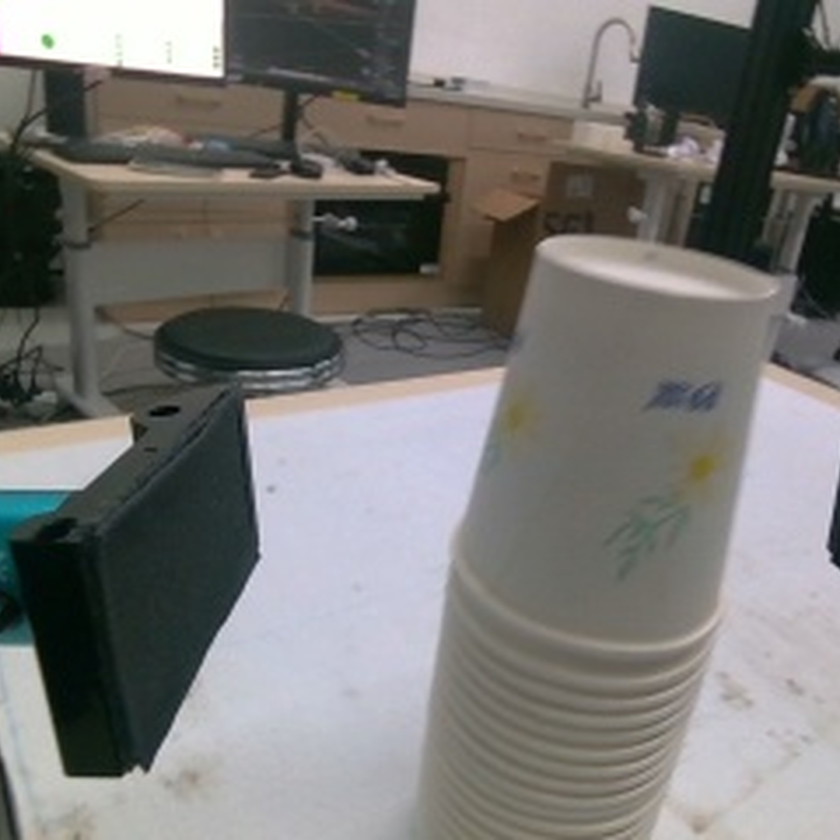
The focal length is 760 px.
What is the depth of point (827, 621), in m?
0.377
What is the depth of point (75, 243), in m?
1.653
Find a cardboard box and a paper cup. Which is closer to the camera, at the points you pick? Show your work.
Cardboard box: pixel (593, 194), depth ≈ 260.8 cm
Paper cup: pixel (614, 460), depth ≈ 15.7 cm
Compare the depths: 15.7 < 260.8
Answer: paper cup
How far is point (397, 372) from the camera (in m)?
2.324
